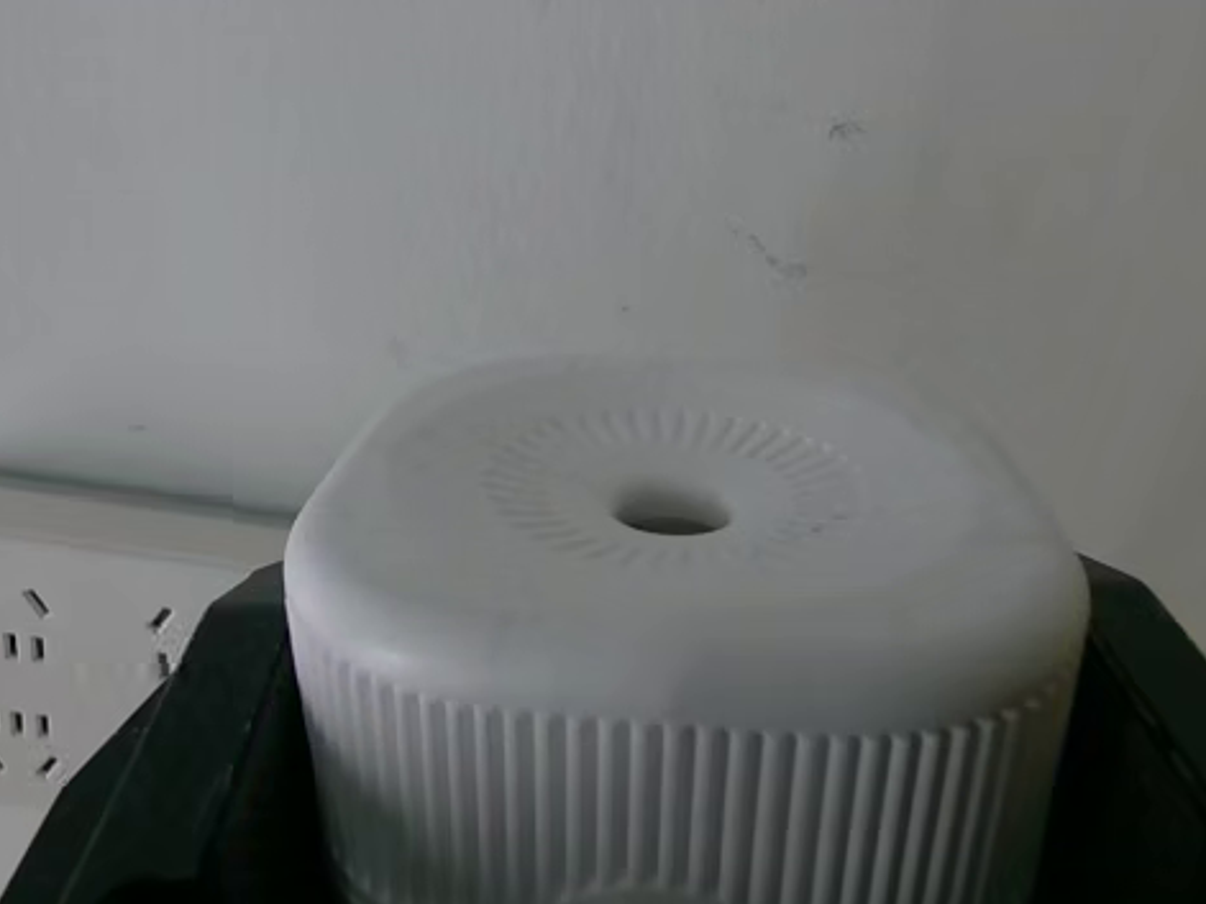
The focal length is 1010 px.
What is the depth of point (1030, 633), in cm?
6.2
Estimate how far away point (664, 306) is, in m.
0.208
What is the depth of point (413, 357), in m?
0.216
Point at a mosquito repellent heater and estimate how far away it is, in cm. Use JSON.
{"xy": [690, 661], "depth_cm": 5.8}
